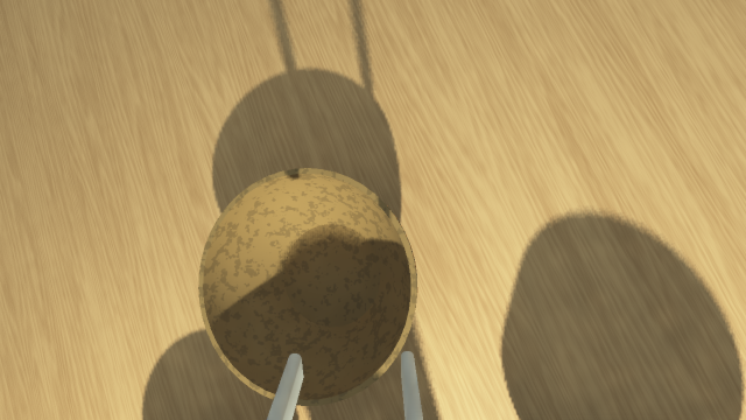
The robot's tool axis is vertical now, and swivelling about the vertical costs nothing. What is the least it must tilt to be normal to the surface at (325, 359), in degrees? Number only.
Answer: 56
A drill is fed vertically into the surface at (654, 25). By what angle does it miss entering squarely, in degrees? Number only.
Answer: 0
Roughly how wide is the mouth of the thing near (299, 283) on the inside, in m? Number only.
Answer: 0.099
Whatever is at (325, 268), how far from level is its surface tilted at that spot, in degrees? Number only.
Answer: 0
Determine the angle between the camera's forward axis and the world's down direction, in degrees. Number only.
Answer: 14
